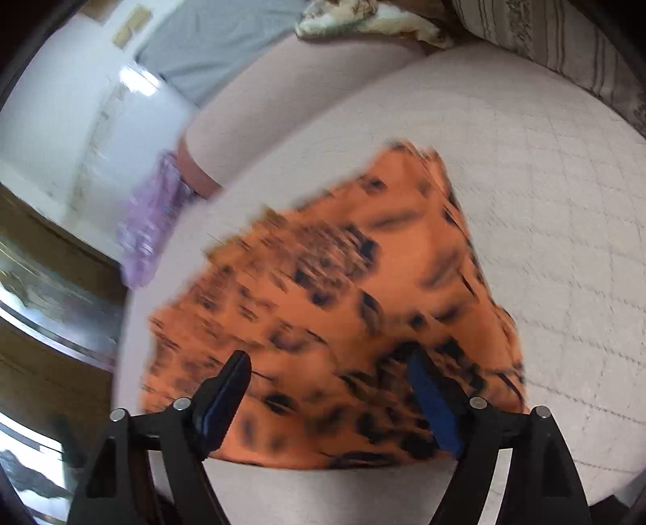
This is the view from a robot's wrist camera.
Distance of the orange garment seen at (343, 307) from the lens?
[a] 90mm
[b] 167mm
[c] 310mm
[b] 167mm

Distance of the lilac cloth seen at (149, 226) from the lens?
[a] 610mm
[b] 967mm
[a] 610mm

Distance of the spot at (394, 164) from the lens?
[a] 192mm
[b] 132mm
[a] 192mm

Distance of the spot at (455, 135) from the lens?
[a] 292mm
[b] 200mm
[b] 200mm

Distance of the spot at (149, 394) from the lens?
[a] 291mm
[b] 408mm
[a] 291mm

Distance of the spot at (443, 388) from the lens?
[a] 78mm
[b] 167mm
[a] 78mm

